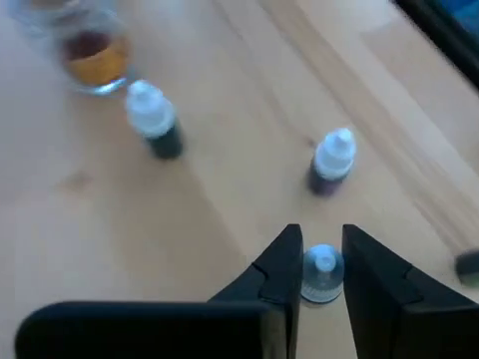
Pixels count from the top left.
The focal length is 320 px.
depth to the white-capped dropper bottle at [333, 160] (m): 0.139
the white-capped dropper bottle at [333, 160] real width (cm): 1.7
